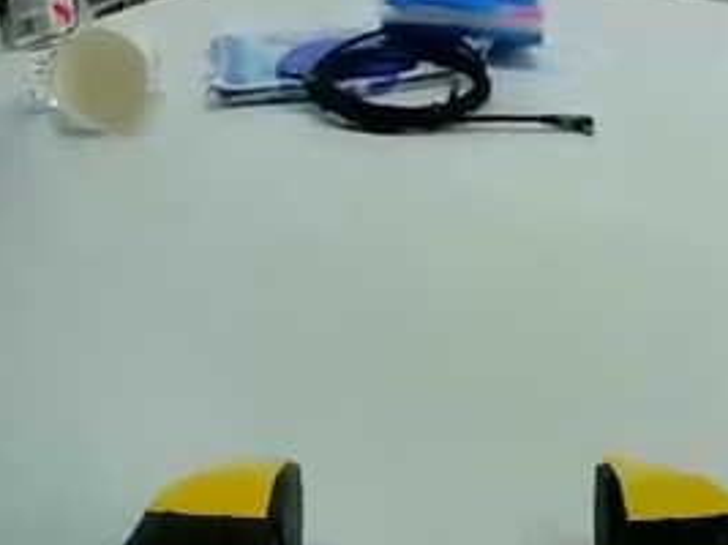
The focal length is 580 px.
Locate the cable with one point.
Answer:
(399, 83)

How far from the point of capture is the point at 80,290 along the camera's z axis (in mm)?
224

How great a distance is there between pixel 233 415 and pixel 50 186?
8.66 inches

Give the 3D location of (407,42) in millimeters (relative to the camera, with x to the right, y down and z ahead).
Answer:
(32, -181, 428)

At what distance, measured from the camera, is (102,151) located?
0.343 meters

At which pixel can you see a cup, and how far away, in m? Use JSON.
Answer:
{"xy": [102, 77], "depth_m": 0.352}

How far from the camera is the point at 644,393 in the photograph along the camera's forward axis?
6.46 inches

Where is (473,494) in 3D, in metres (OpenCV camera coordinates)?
(0.027, 0.059, 0.143)

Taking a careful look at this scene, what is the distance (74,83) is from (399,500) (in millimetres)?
350

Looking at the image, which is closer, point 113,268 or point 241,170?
point 113,268

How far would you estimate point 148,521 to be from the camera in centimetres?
8.8

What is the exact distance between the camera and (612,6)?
72.8 centimetres

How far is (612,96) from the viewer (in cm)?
38.5

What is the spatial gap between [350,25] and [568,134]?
35.9 cm

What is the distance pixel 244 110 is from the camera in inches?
15.10

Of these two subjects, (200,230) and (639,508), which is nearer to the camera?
(639,508)

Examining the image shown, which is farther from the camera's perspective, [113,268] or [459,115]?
[459,115]

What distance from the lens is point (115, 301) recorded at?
0.714 ft

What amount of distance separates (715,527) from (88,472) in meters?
0.159
